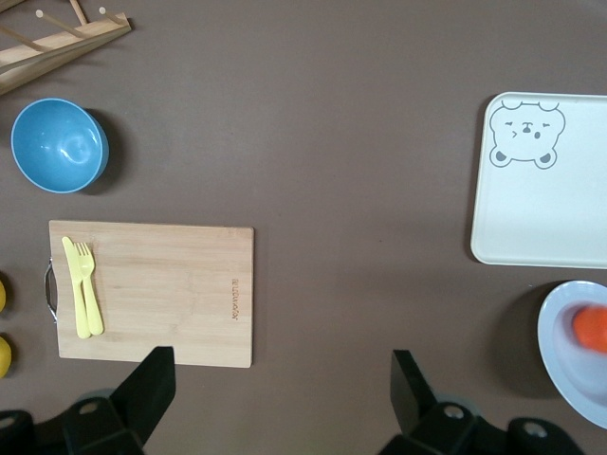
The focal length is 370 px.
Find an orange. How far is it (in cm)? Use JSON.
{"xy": [591, 318], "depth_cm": 58.3}
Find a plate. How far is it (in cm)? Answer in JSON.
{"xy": [576, 369], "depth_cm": 61.5}
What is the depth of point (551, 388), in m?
0.63
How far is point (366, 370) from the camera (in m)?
0.63
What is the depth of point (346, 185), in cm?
58.3
